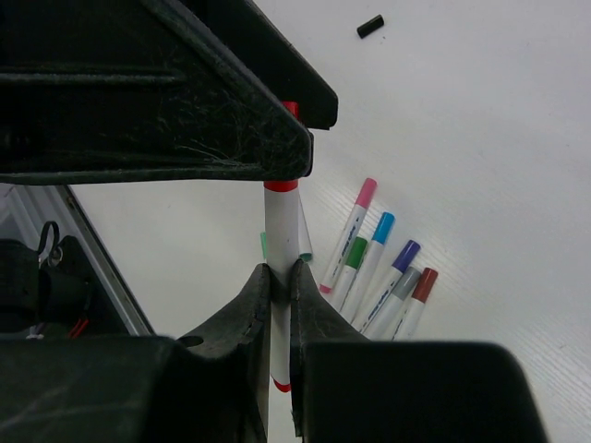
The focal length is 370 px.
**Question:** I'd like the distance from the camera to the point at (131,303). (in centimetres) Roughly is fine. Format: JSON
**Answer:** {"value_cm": 44}

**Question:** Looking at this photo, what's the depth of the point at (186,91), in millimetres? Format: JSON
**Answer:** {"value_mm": 85}

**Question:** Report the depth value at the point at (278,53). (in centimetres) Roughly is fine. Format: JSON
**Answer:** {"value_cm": 13}

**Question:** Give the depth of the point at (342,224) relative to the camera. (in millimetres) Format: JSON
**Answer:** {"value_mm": 368}

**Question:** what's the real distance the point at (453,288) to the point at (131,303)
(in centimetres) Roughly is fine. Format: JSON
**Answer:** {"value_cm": 37}

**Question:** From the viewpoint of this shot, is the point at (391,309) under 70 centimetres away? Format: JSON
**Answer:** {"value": true}

